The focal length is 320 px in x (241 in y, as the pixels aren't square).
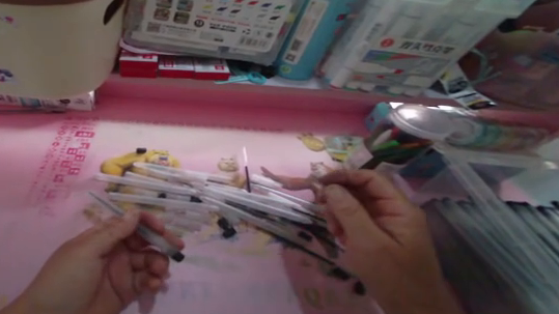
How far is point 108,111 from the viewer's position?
43.4 centimetres

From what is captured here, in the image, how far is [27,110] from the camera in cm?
38.7

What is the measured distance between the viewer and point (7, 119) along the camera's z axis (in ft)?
1.212

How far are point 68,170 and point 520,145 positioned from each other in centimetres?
55.1

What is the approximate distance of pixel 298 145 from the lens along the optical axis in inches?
19.76

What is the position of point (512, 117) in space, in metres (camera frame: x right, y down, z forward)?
(0.261, -0.070, 0.457)

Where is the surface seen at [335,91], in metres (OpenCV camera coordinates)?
(0.061, -0.097, 0.376)

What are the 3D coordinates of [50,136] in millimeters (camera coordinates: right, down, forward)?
(-301, -28, 377)

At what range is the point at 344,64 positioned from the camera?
336 millimetres

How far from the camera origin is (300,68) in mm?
360

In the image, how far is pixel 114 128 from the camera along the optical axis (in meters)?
0.419

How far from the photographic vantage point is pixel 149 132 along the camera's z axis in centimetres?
43.2

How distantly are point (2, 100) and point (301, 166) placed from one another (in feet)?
1.462

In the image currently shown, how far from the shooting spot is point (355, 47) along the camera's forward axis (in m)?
0.315
